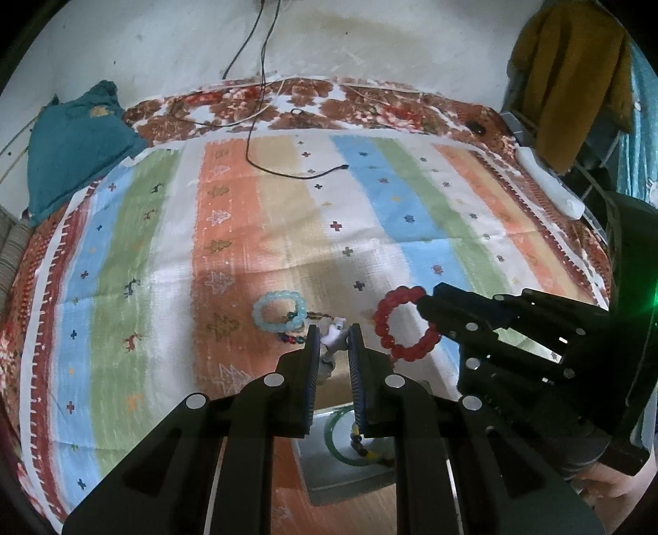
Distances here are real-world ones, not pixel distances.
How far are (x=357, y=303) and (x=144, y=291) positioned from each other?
301 millimetres

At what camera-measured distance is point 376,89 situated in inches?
30.07

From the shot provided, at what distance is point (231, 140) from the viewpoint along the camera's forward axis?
1.699 feet

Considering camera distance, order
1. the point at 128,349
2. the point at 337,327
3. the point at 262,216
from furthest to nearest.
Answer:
the point at 262,216 → the point at 128,349 → the point at 337,327

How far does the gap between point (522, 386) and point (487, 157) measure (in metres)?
0.974

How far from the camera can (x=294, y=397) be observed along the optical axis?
0.235 feet

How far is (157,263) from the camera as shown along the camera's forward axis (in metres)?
0.307

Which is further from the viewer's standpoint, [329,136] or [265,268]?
[329,136]

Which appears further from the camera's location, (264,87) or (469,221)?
(264,87)

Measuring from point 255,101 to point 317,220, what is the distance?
1.817 feet

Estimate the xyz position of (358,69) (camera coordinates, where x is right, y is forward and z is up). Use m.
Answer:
(0.095, 0.736, 0.770)

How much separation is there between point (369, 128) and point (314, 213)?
43.3 cm

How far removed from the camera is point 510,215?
545 mm

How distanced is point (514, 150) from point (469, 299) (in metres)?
1.117

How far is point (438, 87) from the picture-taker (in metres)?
0.828

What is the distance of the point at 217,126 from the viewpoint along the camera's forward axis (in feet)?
1.837

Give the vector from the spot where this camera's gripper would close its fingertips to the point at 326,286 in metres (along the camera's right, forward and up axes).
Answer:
(-0.010, 0.212, 0.015)

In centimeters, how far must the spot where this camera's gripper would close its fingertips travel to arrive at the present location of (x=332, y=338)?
1.4

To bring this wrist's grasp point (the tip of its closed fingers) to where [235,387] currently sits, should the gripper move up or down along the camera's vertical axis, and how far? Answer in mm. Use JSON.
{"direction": "down", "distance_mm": 90}

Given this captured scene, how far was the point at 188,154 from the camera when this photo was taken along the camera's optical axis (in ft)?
1.532

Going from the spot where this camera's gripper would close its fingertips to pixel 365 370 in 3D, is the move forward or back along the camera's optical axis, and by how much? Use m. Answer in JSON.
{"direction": "back", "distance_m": 0.047}

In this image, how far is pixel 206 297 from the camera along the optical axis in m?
0.299

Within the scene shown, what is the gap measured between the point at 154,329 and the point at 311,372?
0.928ft

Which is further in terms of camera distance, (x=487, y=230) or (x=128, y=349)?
(x=487, y=230)

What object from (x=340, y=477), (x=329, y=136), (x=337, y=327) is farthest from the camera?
(x=329, y=136)

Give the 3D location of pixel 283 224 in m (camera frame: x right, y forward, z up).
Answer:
(-0.080, 0.393, 0.076)

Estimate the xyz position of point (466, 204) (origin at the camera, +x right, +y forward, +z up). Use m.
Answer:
(0.312, 0.520, 0.157)
